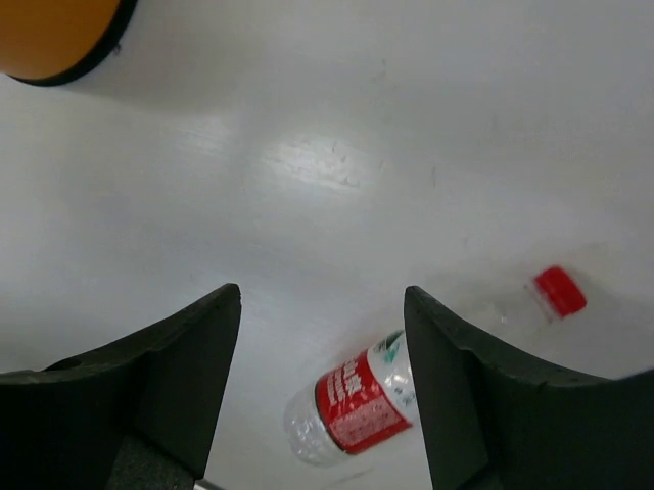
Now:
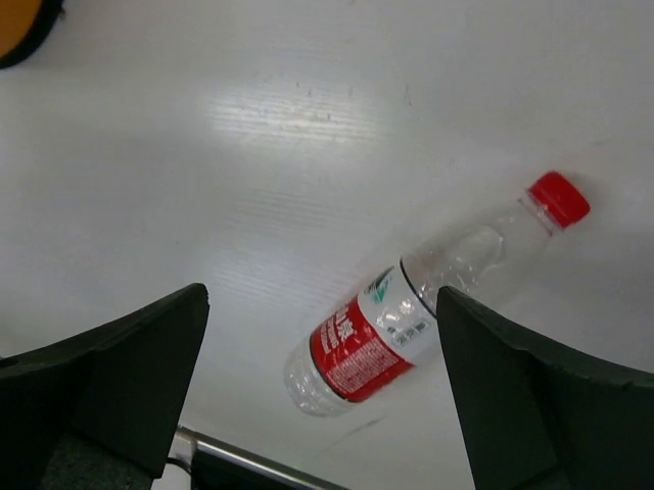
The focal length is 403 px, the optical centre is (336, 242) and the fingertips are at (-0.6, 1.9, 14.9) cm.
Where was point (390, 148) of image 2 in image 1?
[412, 221]
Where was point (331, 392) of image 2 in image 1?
[331, 442]
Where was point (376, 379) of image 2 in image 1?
[376, 435]
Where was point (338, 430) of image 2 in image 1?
[325, 478]
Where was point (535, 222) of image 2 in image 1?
[537, 307]
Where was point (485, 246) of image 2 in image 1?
[490, 321]
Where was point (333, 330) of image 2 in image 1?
[340, 382]
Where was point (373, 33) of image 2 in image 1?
[408, 118]
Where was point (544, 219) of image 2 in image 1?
[545, 306]
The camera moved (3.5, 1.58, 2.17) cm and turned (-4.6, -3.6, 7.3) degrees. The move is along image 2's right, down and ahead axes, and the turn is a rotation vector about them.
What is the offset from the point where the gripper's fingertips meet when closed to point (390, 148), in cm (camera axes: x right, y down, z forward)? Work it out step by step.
Match in image 1: (412, 221)
Lens distortion: small
With the camera's turn undone = (412, 221) rotated by (4.6, 3.6, -7.3) degrees = (434, 177)
Disparity in x = 434 - 390 = 44 px
Pixels from centre = 434 - 336 = 98 px
Depth = (focal length × move right - pixels from centre × move ahead) / disparity = (403 × 3.5 - 98 × 2.17) / 44 = (1410.5 - 212.66) / 44 = 1197.84 / 44 = 27.2 cm
Right of the camera = (x - centre x) × depth / focal length = (390 - 336) × 27.2 / 403 = 3.6 cm
Down from the camera = (y - centre y) × depth / focal length = (148 - 242) × 27.2 / 403 = -6.3 cm
Offset = (right, down, depth) - fingertips = (3.6, -6.3, 27.2) - (-0.6, 1.9, 14.9) = (4.2, -8.2, 12.3) cm
Would the fingertips close on that exact spot? no
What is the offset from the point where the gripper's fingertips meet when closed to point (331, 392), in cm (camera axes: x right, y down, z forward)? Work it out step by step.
Match in image 1: (331, 442)
Lens distortion: small
With the camera's turn undone = (331, 442) rotated by (4.6, 3.6, -7.3) degrees = (379, 401)
Disparity in x = 379 - 331 = 48 px
Pixels from centre = 379 - 336 = 43 px
Depth = (focal length × move right - pixels from centre × move ahead) / disparity = (403 × 3.5 - 43 × 2.17) / 48 = (1410.5 - 93.31) / 48 = 1317.19 / 48 = 27.4 cm
Right of the camera = (x - centre x) × depth / focal length = (331 - 336) × 27.4 / 403 = -0.3 cm
Down from the camera = (y - centre y) × depth / focal length = (392 - 242) × 27.4 / 403 = 10.2 cm
Offset = (right, down, depth) - fingertips = (-0.3, 10.2, 27.4) - (-0.6, 1.9, 14.9) = (0.3, 8.3, 12.5) cm
Would the fingertips close on that exact spot? no
